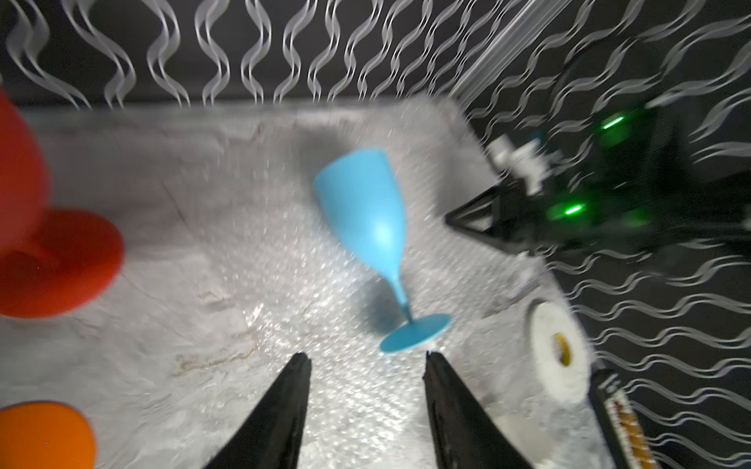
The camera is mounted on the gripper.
<question>If you cut the picture in two and binned the half without the tape roll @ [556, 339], which half, left or right, did you bin?
A: left
B: right</question>
<answer>A: left</answer>
<question>In the unaltered camera image, is the tape roll to the left or right of the gripper?
A: right
B: left</question>
<answer>A: right</answer>
<question>Trimming the picture strip by strip from its bottom, does the light blue goblet survive longer than the tape roll?
A: no
B: yes</question>
<answer>B: yes</answer>
<question>Sliding a ruler held flat across the picture from its top edge downward, which of the tape roll or the light blue goblet does the ruler reach first?
A: the light blue goblet
B: the tape roll</question>
<answer>A: the light blue goblet</answer>
